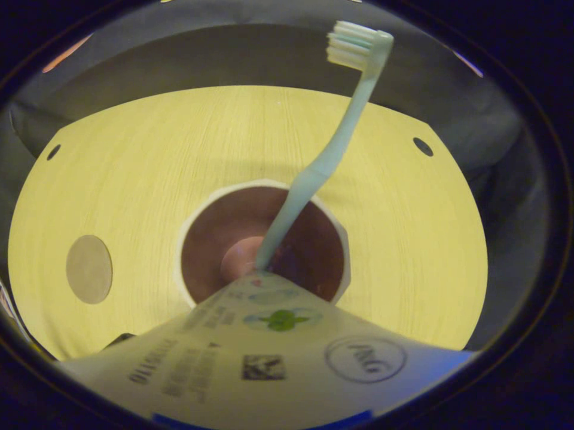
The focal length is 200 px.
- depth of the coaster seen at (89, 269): 12.8 cm
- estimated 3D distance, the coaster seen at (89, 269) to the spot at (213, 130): 25.9 cm
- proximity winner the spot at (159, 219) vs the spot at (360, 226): The spot at (159, 219)
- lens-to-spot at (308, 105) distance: 29.7 cm
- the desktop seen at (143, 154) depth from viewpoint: 20.1 cm
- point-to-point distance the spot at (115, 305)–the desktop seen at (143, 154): 21.7 cm
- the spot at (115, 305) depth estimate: 12.3 cm
